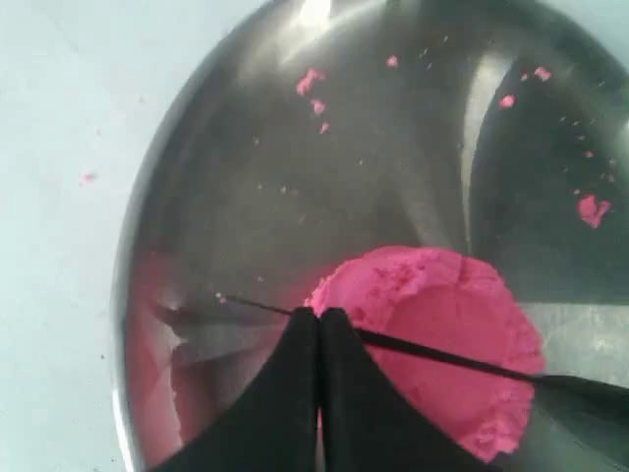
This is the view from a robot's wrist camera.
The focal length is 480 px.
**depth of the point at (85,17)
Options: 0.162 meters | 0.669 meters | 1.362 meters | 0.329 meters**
0.162 meters

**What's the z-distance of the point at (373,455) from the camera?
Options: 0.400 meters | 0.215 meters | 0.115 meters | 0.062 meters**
0.062 meters

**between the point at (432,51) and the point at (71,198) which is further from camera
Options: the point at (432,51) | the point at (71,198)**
the point at (432,51)

